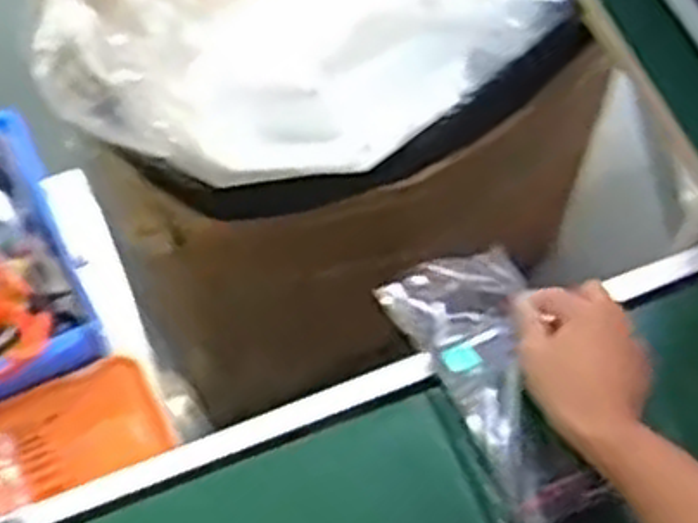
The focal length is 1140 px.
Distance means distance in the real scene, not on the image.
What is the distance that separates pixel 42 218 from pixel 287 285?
14.35 inches

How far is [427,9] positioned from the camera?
1164 mm

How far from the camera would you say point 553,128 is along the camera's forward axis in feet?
4.57

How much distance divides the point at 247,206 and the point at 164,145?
0.10m

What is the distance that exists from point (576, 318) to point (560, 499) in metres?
0.11

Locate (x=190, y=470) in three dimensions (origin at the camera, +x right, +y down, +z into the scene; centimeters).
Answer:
(-10.1, 13.4, 72.2)

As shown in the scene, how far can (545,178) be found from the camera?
1443 mm

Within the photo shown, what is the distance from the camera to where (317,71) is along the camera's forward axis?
3.700 ft

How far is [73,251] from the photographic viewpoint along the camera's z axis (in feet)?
2.85

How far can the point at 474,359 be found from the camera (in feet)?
2.42

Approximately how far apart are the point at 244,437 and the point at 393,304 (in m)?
0.13

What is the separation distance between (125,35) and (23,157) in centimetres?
33.3

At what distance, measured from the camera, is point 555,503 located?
68.0cm

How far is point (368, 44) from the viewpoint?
45.37 inches

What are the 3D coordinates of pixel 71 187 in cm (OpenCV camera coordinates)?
(-21.5, -5.7, 88.8)

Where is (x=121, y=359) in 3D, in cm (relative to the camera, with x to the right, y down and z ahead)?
(-16.5, 7.2, 82.1)

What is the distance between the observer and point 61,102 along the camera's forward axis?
1064 millimetres
